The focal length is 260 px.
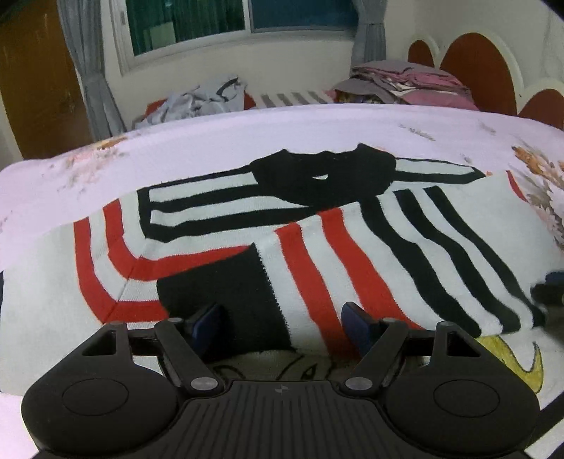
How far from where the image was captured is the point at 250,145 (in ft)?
1.060

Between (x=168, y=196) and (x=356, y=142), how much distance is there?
24.2 cm

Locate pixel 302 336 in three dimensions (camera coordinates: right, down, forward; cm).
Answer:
(1.0, 5.2, 14.3)

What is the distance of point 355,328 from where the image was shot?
0.119 m

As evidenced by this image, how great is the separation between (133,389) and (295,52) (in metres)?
1.922

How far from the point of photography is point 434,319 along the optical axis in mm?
145

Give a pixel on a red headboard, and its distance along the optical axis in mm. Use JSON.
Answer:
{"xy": [476, 67], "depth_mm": 894}

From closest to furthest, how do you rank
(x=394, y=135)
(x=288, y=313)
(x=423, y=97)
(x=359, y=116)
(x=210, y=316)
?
(x=210, y=316) → (x=288, y=313) → (x=394, y=135) → (x=359, y=116) → (x=423, y=97)

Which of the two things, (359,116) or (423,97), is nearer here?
(359,116)

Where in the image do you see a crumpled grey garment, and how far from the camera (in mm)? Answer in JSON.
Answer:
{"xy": [201, 99], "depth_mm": 1128}

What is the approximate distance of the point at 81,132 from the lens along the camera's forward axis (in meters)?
1.370

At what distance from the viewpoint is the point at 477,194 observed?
0.754ft

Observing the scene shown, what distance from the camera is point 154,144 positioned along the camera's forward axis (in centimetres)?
36.1

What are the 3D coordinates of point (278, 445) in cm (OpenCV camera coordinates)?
(-0.1, 4.0, 4.1)

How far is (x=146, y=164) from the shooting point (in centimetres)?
31.7

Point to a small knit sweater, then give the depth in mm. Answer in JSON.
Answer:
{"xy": [226, 244], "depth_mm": 203}

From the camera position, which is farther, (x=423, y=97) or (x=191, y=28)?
(x=191, y=28)

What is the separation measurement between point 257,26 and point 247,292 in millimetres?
1883

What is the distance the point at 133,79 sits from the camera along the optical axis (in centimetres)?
131.8

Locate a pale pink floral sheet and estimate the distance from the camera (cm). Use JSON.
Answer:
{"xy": [247, 141], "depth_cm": 33.2}

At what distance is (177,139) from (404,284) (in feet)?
1.202
